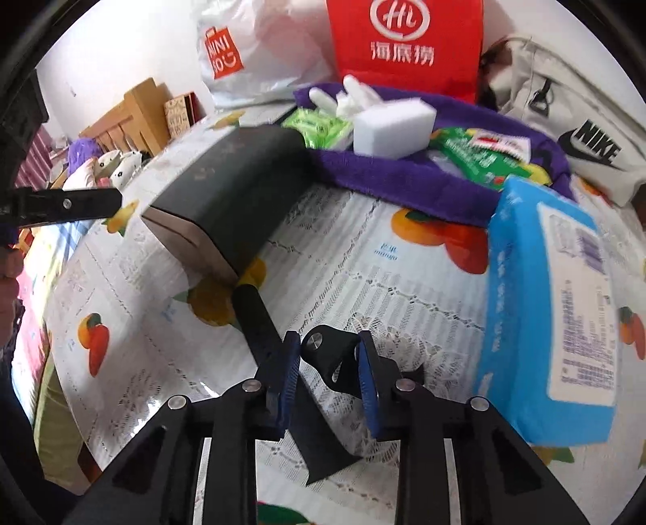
Prompt: Which is nearer to the camera, would you say: pixel [317, 262] or pixel [492, 397]? Reply in plain English.
Response: Looking at pixel [317, 262] and pixel [492, 397], the camera sits closer to pixel [492, 397].

Prompt: Measure the straight-line distance from pixel [280, 309] to pixel [242, 156]. (Unit: cm) Reply in plain English.
Response: The estimated distance from pixel [242, 156] to pixel [280, 309] is 11.0 centimeters.

Prompt: Between pixel [305, 227] and pixel [290, 478], which is further from where the shot was taken? Reply in plain English.
Response: Measured from the camera, the farther of pixel [290, 478] and pixel [305, 227] is pixel [305, 227].

Prompt: In this image, is pixel [281, 230] over 50 centimeters away from the camera?
Response: nope

Prompt: Tell me how far into the scene pixel [242, 156] sits, measured from the camera. (Unit: cm) Reply in plain English.
Response: The distance from the camera to pixel [242, 156] comes out to 15.3 centimeters.

Prompt: Pixel [280, 309] — depth (cm)? Reply in plain English.
Response: Pixel [280, 309] appears at a camera distance of 16.0 centimeters.

Prompt: how far apart pixel [305, 227] and pixel [317, 262]
(Unit: cm) Reply in plain English.
Response: Taking depth into account, pixel [305, 227] and pixel [317, 262] are 3.6 centimeters apart.

